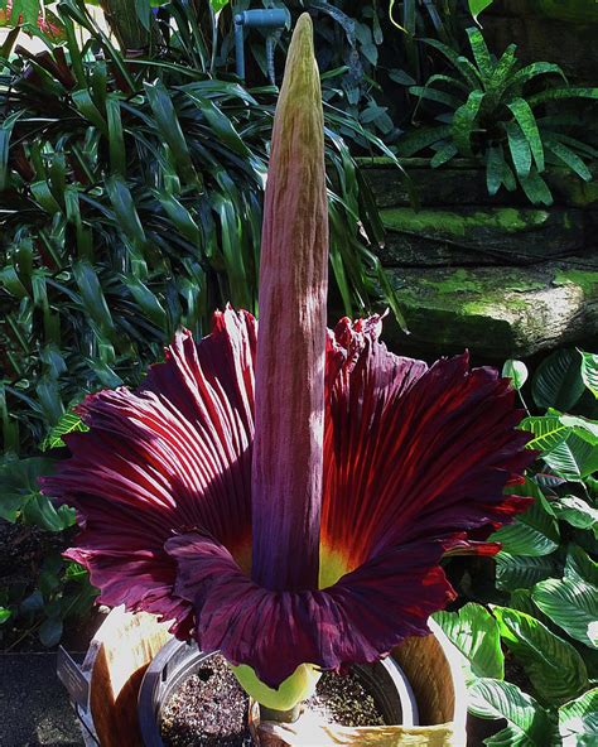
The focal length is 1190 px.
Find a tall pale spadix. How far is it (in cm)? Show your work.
Location: (293, 332)
Edge pixels: (283, 589), (303, 14)
Size in pixels = √((303 − 283)² + (589 − 14)²) = 575 px
Physical size ≈ 103.0 cm
Depth = focal length × physical size ÷ size in pixels = 1190 × 103.0 ÷ 575 = 213.2 cm
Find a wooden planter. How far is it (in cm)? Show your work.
Location: (146, 639)
Edge pixels: (59, 673), (464, 695)
Size in pixels = √((464 − 59)² + (695 − 673)²) = 406 px
Physical size ≈ 81.5 cm
Depth = focal length × physical size ÷ size in pixels = 1190 × 81.5 ÷ 406 = 238.9 cm
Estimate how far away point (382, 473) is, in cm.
235.3
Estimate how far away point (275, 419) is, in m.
2.18
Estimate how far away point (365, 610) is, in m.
2.01
